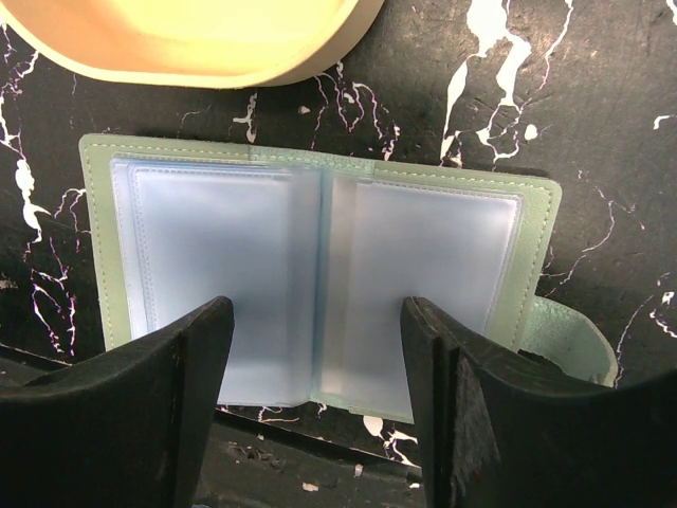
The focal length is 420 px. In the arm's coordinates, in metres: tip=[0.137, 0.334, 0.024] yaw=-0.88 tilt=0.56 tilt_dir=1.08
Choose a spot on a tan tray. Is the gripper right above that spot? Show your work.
Tan tray: at (198, 42)
Where the gripper would land: (321, 295)
Offset right in the image ≈ -0.041 m
Offset up in the image ≈ 0.086 m
Image right, in the arm's axes = (cos(yaw), sin(yaw)) = (cos(-0.88), sin(-0.88)) = (0.637, -0.771)
Image up, in the arm's axes = (-sin(yaw), cos(yaw)) = (0.771, 0.637)
Move = offset right × image right + offset up × image up = -0.041 × (0.637, -0.771) + 0.086 × (0.771, 0.637) = (0.040, 0.086) m
New position = tip + move = (0.137, 0.334) + (0.040, 0.086) = (0.177, 0.420) m
Length of the move = √(0.040² + 0.086²) = 0.095 m
Lined up (within 0.02 m)? 0.095 ≥ 0.02, so no
